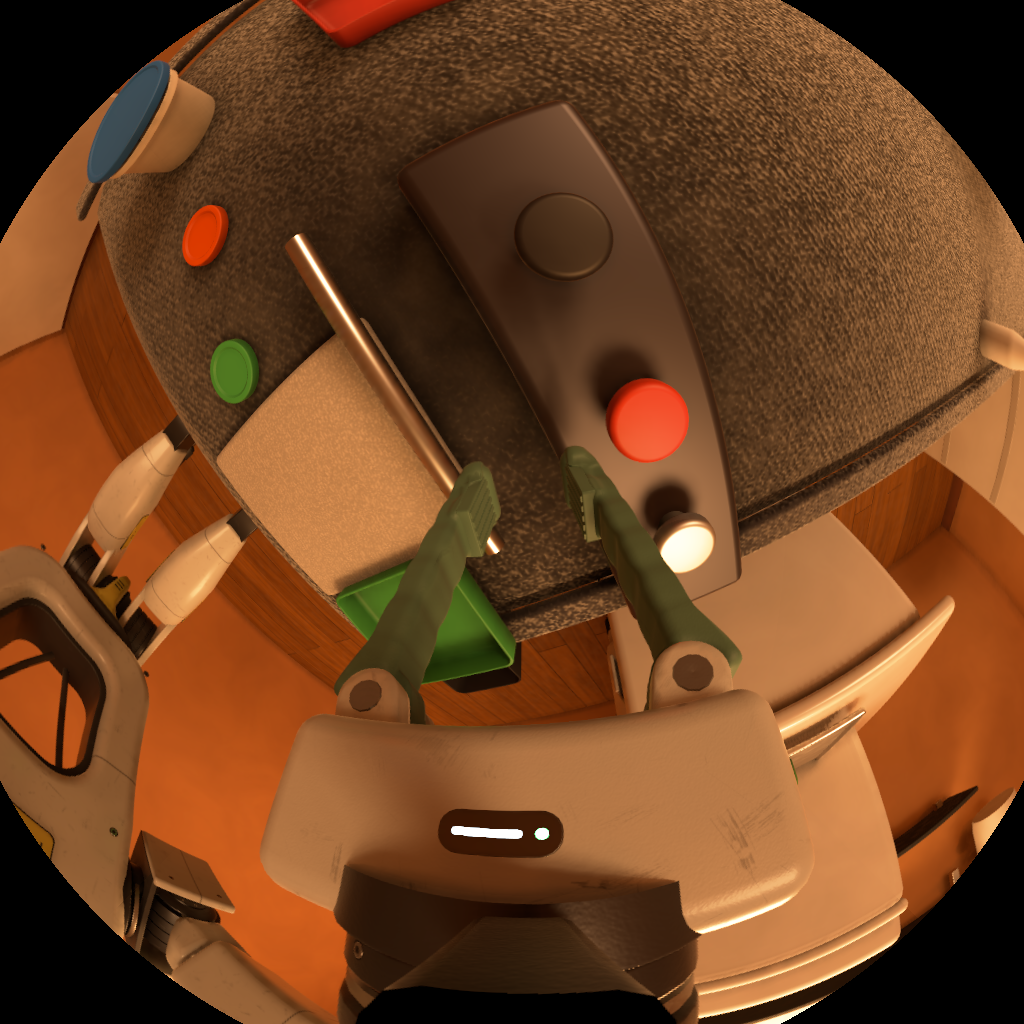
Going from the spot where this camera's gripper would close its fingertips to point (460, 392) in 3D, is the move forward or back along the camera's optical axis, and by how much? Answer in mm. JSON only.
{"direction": "forward", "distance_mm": 43}

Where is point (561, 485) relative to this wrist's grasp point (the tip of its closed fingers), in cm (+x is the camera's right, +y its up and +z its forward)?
(2.8, 0.5, 7.8)

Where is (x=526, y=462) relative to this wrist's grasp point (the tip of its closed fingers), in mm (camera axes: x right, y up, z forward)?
(2, 21, 69)

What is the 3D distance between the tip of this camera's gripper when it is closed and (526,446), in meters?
0.070

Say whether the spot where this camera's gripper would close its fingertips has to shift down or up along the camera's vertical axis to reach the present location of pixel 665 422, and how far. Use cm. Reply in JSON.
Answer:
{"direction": "up", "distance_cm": 3.1}

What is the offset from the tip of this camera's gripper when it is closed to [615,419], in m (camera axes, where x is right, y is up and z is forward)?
(0.042, 0.031, -0.016)

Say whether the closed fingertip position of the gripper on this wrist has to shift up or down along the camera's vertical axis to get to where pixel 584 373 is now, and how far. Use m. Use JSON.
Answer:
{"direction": "up", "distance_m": 0.061}

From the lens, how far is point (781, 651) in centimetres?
48.6

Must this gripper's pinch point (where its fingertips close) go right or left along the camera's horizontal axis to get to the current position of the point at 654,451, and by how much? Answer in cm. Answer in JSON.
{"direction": "right", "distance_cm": 6.5}

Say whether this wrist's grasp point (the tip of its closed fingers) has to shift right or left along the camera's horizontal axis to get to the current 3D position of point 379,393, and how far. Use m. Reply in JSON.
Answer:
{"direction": "left", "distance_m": 0.083}

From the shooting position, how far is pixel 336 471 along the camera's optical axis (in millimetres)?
236

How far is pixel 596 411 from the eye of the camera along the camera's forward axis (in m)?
0.188

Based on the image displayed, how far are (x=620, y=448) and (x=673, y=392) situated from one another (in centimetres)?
4.0

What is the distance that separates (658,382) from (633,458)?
0.041 meters

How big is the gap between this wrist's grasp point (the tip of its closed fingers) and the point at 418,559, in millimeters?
76

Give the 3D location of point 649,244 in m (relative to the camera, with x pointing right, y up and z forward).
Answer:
(0.072, 0.140, 0.134)

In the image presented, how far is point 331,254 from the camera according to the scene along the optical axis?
0.164 meters

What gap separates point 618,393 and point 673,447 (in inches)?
1.60

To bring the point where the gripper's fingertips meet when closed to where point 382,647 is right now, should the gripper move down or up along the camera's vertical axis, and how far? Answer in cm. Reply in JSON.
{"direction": "down", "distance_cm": 5.2}

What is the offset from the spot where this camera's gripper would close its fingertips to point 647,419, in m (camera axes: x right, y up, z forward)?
(0.058, 0.031, -0.017)
